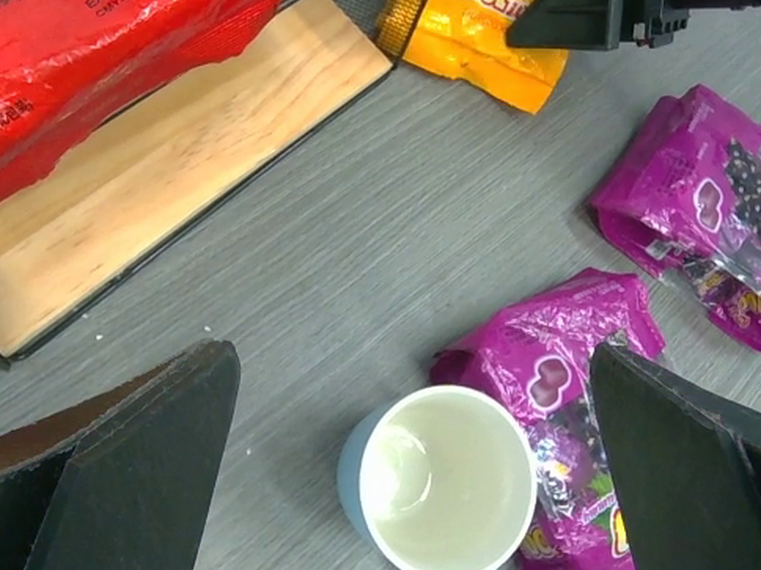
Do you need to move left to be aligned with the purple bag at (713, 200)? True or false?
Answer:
false
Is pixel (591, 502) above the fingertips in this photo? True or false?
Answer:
false
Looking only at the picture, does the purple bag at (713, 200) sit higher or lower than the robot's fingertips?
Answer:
higher
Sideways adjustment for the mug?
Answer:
10 mm to the right
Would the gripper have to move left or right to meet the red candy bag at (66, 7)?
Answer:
left
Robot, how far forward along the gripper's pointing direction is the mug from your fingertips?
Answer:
57 mm
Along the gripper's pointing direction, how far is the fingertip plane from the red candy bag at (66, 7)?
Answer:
61 mm
